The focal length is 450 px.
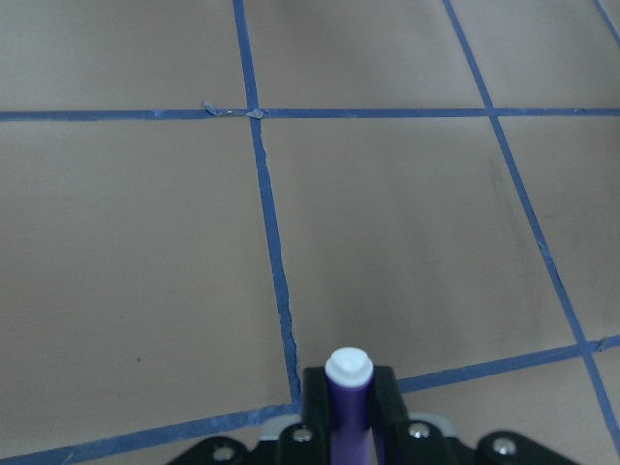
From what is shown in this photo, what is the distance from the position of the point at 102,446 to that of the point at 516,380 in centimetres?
29.5

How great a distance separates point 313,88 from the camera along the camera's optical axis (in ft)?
1.350

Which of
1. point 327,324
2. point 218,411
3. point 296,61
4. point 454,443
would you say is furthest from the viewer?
point 296,61

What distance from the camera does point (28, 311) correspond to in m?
0.286

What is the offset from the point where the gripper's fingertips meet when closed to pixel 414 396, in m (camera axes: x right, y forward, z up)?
(0.061, 0.163, -0.059)

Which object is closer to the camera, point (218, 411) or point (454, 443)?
point (454, 443)

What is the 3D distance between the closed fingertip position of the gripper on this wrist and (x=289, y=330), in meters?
0.163

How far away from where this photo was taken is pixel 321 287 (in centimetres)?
33.9

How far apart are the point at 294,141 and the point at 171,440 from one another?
24.3 centimetres

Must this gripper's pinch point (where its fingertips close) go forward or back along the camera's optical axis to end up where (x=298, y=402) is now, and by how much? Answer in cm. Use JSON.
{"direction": "forward", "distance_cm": 14.3}

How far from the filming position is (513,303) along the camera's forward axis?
373 mm

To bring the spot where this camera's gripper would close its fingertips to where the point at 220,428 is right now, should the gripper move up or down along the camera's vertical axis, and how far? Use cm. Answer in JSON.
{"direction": "down", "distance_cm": 6.6}

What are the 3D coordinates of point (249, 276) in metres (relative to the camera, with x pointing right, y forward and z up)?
(-0.046, 0.329, -0.031)

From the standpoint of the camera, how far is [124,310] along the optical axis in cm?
30.0

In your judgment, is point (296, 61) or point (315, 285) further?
point (296, 61)

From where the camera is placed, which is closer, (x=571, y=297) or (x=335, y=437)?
(x=335, y=437)

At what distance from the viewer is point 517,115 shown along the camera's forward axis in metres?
0.462

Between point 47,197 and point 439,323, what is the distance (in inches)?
11.94

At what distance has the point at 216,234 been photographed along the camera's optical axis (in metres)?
0.336

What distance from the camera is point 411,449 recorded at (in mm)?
107

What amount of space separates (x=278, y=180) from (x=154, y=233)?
0.105 meters

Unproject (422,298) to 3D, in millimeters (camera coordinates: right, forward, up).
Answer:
(87, 355, -51)

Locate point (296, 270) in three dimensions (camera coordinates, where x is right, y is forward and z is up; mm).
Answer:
(-12, 339, -28)

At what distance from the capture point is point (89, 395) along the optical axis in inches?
10.87

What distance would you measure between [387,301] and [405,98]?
0.205 m

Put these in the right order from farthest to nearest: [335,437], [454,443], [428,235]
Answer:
[428,235]
[335,437]
[454,443]

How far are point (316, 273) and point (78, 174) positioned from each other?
18.9 cm
